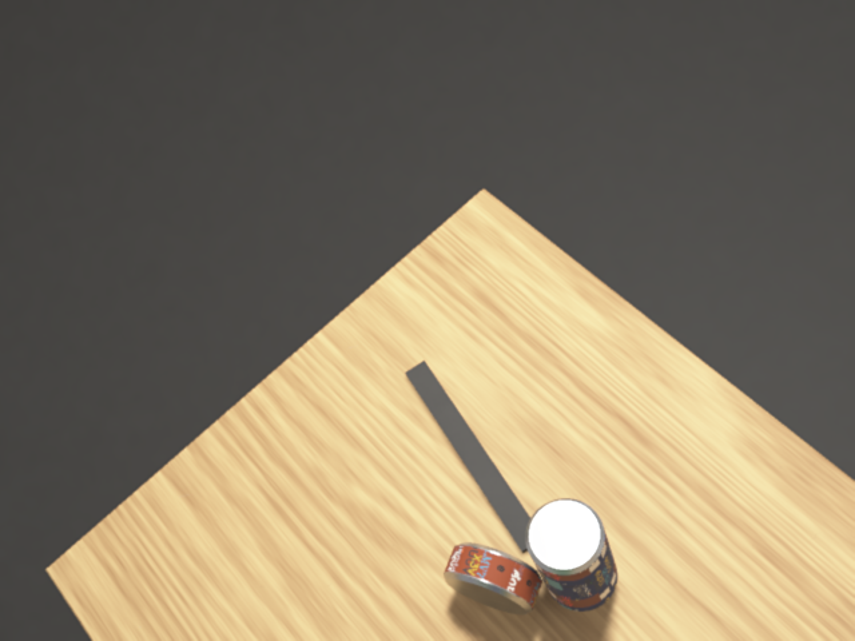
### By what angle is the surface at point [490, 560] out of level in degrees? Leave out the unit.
7

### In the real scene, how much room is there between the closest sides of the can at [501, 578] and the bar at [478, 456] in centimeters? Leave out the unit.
2.3

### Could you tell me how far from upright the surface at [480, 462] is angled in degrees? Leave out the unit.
90

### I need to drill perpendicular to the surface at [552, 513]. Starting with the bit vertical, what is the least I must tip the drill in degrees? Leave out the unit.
1

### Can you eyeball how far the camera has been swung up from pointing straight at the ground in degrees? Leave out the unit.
33

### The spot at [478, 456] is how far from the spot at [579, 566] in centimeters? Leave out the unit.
21.7

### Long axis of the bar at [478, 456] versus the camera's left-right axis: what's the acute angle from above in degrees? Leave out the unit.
60

